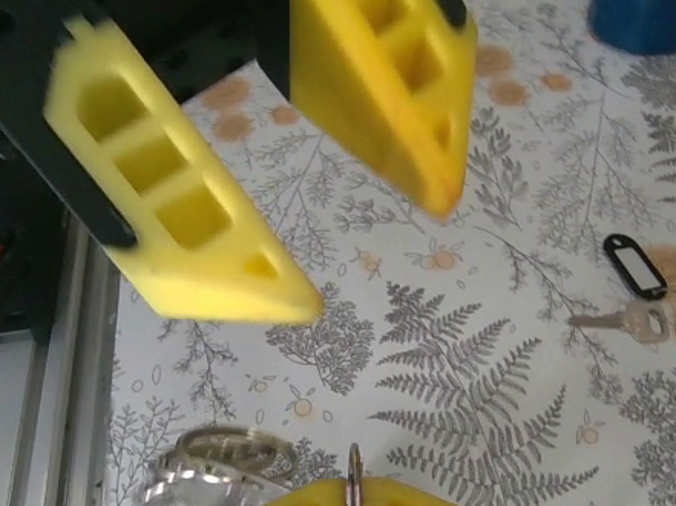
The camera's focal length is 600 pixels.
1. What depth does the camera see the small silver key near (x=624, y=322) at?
0.325m from the camera.
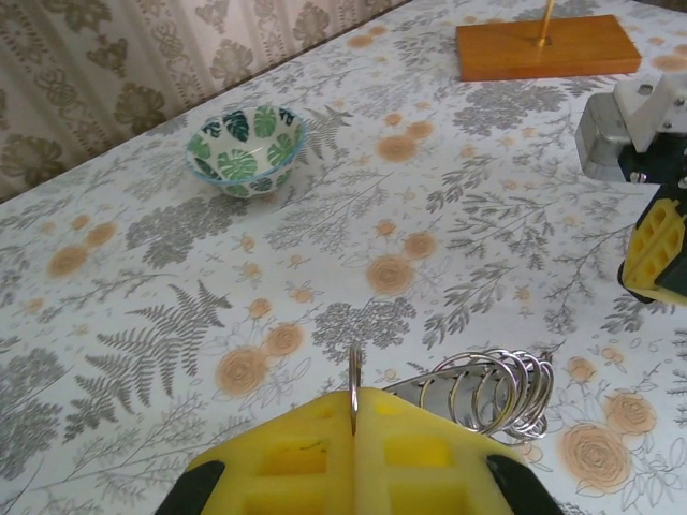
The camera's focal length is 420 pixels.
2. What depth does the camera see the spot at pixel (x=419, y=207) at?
0.413m from the camera.
